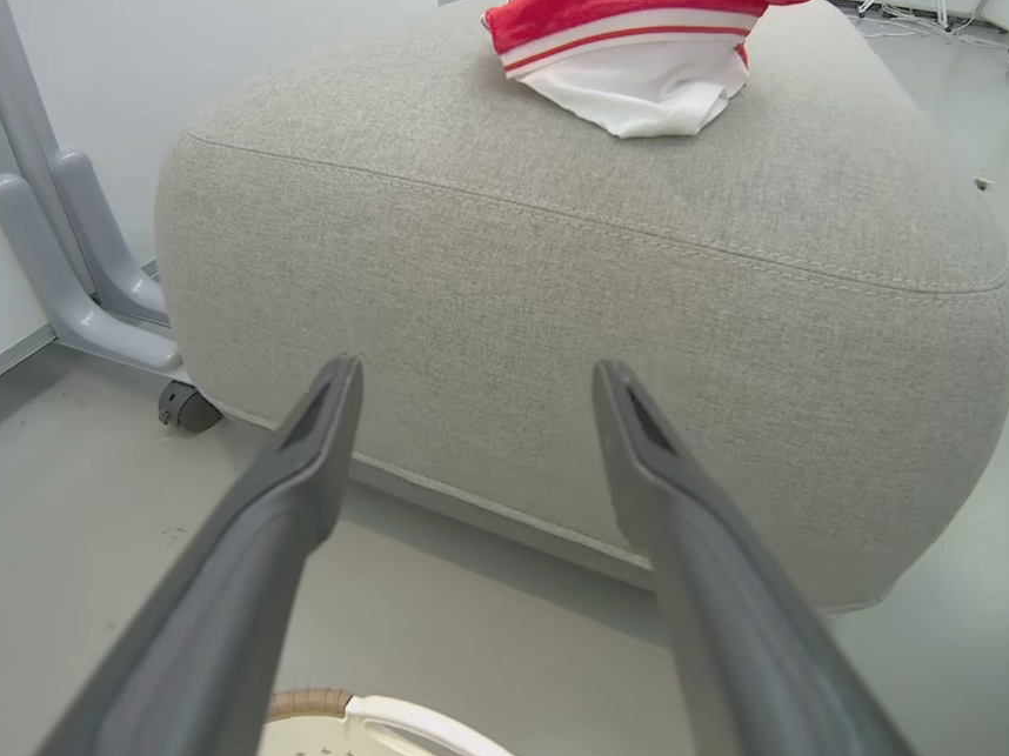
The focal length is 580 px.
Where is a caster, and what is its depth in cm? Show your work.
Location: (185, 409)
Endpoints: (163, 390), (204, 429)
Span in the image = sqrt((204 - 163)^2 + (429 - 390)^2) = 57 px
Physical span ≈ 5.4 cm
Distance = focal length * physical span / span in the image = 580 * 5.4 / 57 = 54.9 cm
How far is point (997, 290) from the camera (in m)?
0.256
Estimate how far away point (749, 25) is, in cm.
31.6
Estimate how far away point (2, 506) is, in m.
0.496
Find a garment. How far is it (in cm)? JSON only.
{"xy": [625, 19], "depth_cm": 31.6}
